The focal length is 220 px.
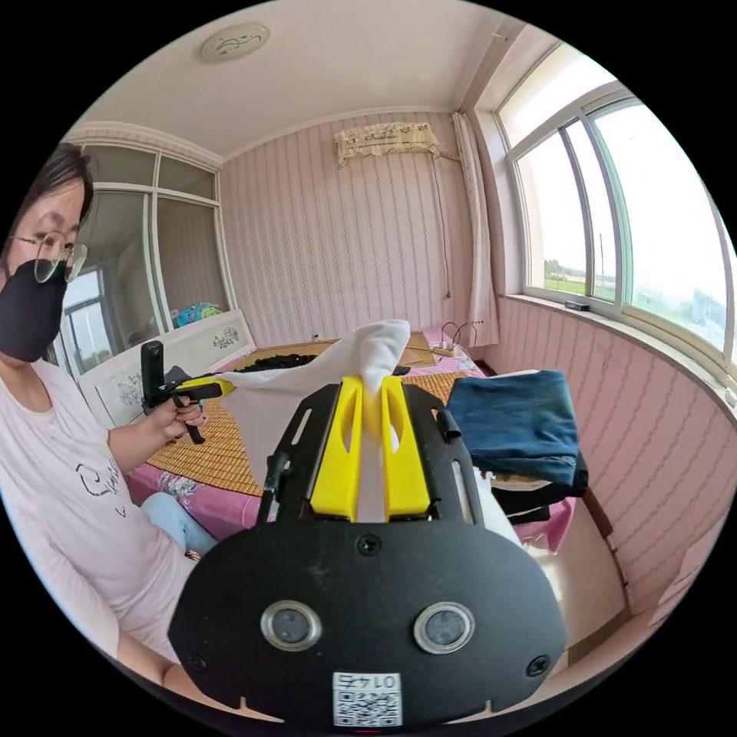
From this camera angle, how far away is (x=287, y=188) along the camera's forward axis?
166.2 centimetres

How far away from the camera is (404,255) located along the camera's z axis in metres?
1.950

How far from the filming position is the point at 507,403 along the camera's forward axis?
38.7 cm

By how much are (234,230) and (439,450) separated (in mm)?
2886

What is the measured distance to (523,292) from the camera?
63.07 inches

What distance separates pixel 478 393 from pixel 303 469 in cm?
46.0

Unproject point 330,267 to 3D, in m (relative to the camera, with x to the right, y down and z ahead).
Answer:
(-0.375, -1.104, 2.060)

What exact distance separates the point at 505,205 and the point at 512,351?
132.3 cm

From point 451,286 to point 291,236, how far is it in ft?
5.734

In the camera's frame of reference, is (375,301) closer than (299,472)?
No

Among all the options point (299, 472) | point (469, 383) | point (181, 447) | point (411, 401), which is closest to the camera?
point (299, 472)

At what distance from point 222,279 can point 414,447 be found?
281.2 centimetres

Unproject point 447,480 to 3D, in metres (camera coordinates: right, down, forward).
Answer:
(0.026, 0.034, 0.063)

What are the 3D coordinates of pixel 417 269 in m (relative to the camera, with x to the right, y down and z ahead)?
(0.510, -1.067, 2.007)

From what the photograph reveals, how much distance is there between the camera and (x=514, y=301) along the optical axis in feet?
4.902

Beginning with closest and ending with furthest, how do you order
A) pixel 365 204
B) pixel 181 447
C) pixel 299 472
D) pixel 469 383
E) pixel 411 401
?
pixel 299 472 < pixel 411 401 < pixel 469 383 < pixel 181 447 < pixel 365 204

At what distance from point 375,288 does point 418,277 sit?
45.7 centimetres

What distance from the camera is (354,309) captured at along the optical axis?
224.6 centimetres

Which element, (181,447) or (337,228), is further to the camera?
(337,228)

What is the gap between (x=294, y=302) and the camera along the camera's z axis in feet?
7.408

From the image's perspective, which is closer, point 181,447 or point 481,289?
point 181,447

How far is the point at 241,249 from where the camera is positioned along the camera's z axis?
6.470 ft

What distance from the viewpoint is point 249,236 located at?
1907 millimetres
